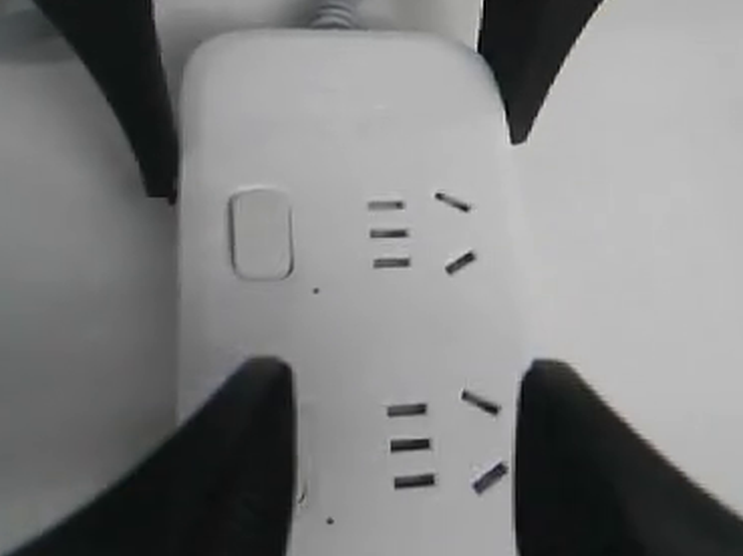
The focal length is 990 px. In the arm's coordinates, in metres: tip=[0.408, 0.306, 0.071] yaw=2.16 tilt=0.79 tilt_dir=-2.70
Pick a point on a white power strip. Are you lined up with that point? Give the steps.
White power strip: pixel (349, 234)
Where the gripper would land if lowered vertically: (350, 527)
Gap right in the image ≈ -0.002 m
Gap up in the image ≈ 0.053 m
Image right, in the arm's axes = (cos(yaw), sin(yaw)) = (cos(2.16), sin(2.16)) = (-0.556, 0.831)
Image up, in the arm's axes = (-sin(yaw), cos(yaw)) = (-0.831, -0.556)
Move = gap right × image right + gap up × image up = -0.002 × (-0.556, 0.831) + 0.053 × (-0.831, -0.556) = (-0.043, -0.031) m
Target = tip + move = (0.408, 0.306) + (-0.043, -0.031) = (0.365, 0.275) m
Length of the move = √((-0.043)² + (-0.031)²) = 0.053 m
Lined up (within 0.02 m)? 0.053 ≥ 0.02, so no
